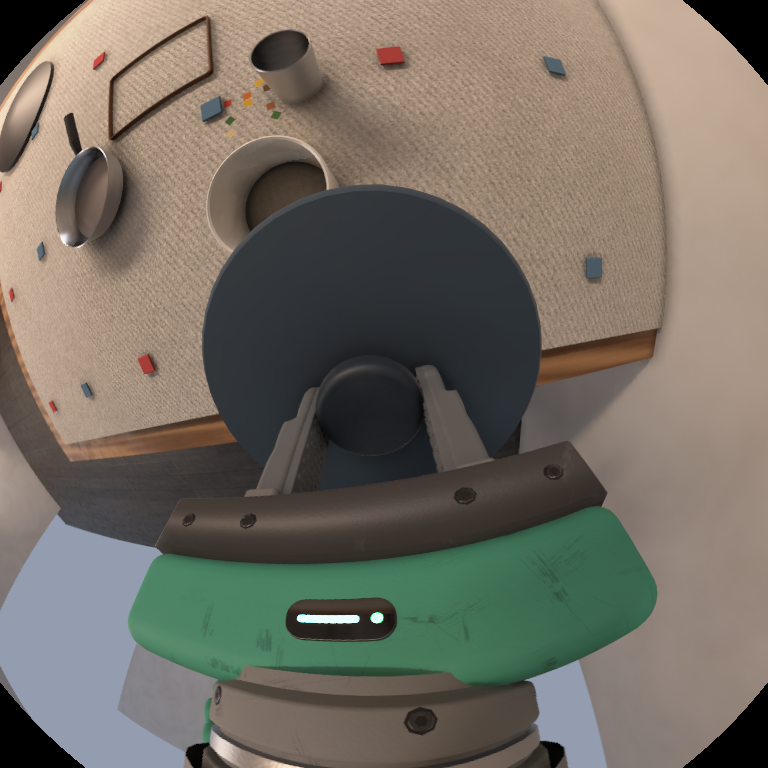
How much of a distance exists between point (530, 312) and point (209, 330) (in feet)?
0.545

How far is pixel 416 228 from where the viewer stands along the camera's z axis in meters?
0.115

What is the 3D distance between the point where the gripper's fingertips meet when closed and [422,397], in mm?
37

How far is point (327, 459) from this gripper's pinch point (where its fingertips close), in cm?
5.5

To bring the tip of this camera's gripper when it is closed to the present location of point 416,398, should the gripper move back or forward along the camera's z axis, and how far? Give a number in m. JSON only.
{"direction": "back", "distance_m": 0.032}

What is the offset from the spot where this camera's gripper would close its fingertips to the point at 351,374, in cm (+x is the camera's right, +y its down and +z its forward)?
(-0.7, -0.9, -3.8)

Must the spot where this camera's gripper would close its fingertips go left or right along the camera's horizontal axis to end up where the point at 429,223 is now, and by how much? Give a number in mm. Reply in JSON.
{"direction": "right", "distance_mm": 26}

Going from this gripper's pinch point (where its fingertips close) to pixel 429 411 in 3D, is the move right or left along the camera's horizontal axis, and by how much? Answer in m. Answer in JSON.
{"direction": "right", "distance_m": 0.023}

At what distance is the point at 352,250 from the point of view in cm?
11.9

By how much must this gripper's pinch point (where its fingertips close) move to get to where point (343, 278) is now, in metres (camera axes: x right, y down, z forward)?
(-0.012, -0.052, -0.027)

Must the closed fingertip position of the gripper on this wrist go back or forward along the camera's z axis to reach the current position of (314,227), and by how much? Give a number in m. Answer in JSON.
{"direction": "back", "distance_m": 0.039}

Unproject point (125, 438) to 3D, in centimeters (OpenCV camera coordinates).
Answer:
(-67.8, 14.3, 54.8)

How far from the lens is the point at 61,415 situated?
497 mm

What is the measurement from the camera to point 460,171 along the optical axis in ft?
1.080

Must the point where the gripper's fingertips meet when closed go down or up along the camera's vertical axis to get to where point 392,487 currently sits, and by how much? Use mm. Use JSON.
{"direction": "down", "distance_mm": 18}

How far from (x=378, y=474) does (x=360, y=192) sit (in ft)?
0.518

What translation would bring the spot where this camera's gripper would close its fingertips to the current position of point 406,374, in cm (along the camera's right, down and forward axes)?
(1.5, -0.9, -3.4)

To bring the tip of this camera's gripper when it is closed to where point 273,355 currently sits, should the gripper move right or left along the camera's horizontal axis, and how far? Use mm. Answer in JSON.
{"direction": "left", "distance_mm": 50}

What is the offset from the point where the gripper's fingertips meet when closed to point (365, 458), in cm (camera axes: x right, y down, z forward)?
(-0.5, 4.0, 2.1)

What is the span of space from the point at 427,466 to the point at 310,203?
160 mm
